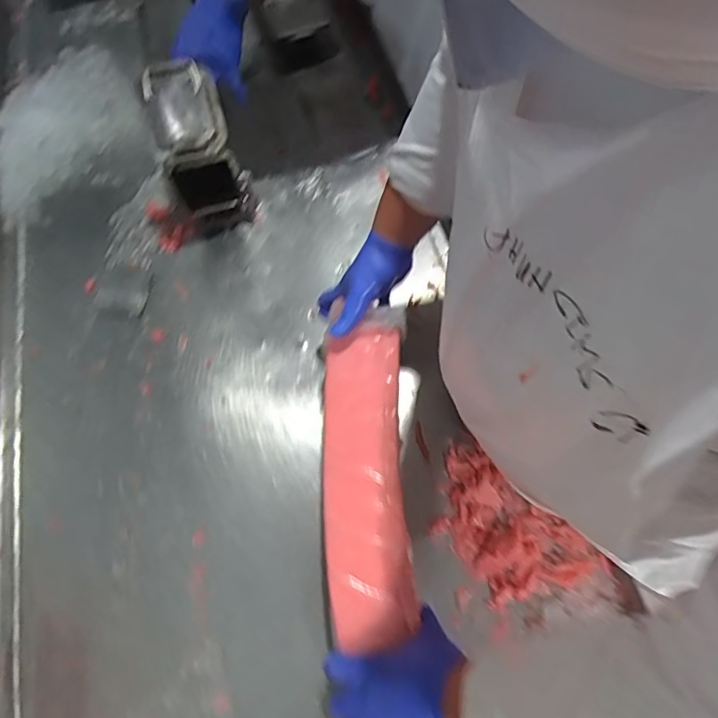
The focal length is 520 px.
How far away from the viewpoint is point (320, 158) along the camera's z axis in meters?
0.891

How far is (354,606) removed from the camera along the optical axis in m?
0.521

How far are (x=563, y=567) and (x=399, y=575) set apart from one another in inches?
7.50

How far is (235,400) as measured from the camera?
718mm

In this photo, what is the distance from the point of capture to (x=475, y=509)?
626mm

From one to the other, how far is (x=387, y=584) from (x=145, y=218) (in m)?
0.674

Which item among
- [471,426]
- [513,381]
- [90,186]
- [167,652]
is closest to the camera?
[513,381]

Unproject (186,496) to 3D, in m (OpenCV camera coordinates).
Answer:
(-0.219, 0.175, 0.662)

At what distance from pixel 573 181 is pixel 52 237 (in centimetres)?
89.2

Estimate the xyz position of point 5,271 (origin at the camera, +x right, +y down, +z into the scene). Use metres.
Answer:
(-0.550, -0.137, 0.812)

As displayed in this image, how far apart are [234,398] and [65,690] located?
0.385m

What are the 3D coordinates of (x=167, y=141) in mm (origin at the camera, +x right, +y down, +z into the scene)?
(-261, -297, 711)

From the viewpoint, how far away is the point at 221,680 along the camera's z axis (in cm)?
58.3

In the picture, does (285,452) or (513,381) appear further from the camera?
(285,452)

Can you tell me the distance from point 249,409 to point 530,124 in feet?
1.834

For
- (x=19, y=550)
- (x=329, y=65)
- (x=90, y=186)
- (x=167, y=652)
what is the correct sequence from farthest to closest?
(x=329, y=65), (x=90, y=186), (x=19, y=550), (x=167, y=652)

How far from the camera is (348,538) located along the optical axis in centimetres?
54.6

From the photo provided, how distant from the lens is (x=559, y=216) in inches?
10.12

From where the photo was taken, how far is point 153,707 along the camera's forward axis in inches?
21.98

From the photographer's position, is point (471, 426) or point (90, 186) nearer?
point (471, 426)

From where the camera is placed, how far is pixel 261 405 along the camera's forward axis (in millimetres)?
713

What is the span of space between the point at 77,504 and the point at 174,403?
6.77 inches

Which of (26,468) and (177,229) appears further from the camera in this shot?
(177,229)
